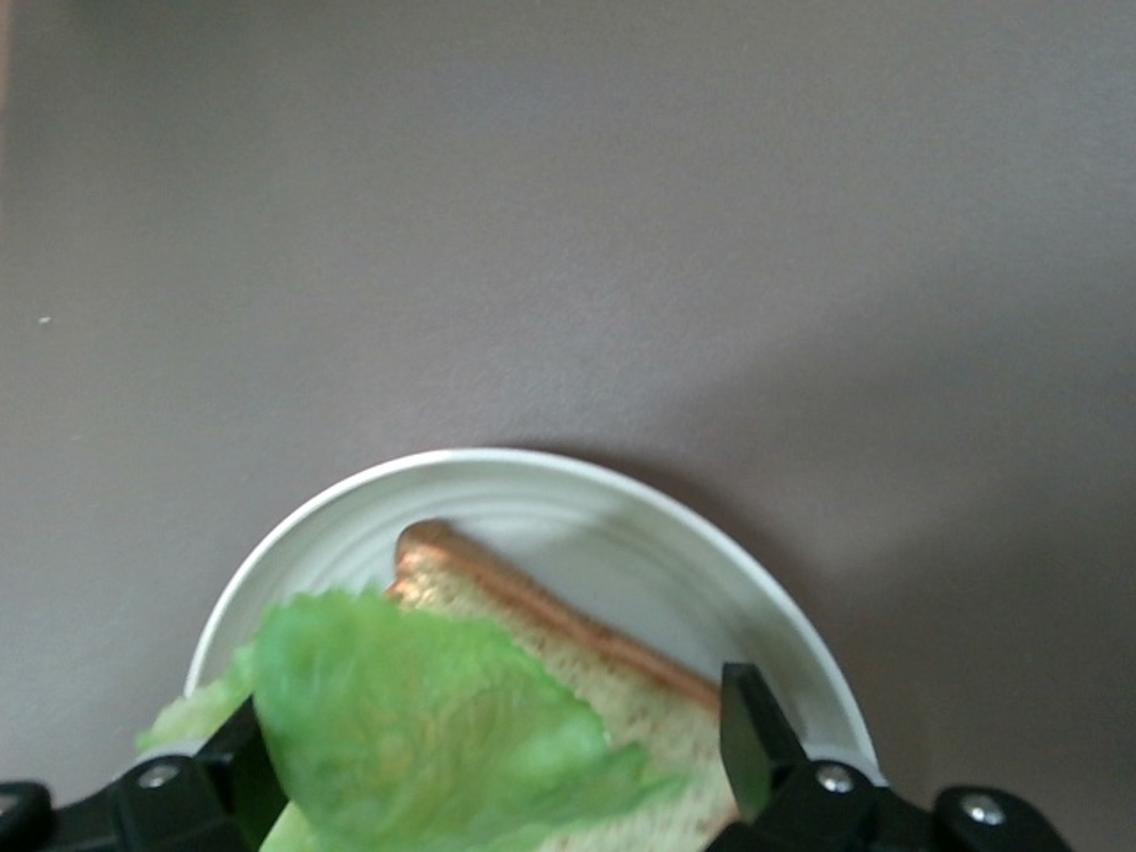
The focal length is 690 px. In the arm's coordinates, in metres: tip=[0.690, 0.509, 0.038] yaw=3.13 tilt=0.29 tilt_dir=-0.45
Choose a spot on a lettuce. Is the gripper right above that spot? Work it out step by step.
Lettuce: pixel (418, 719)
Going straight down, the gripper lands at: (527, 679)
Offset right in the picture ≈ -0.011 m
Offset up in the picture ≈ 0.004 m
Picture right, in the arm's axes = (cos(yaw), sin(yaw)) = (cos(3.13), sin(3.13)) = (-1.000, 0.012)
Picture up, in the arm's axes = (-sin(yaw), cos(yaw)) = (-0.012, -1.000)
Move = offset right · picture right + offset up · picture up = -0.011 · (-1.000, 0.012) + 0.004 · (-0.012, -1.000) = (0.011, -0.004) m
New position = tip + move = (0.690, 0.509) + (0.011, -0.004) = (0.701, 0.505) m
Distance to move = √(0.011² + (-0.004)²) = 0.012 m
Lined up (within 0.02 m)? 0.012 < 0.02, so yes
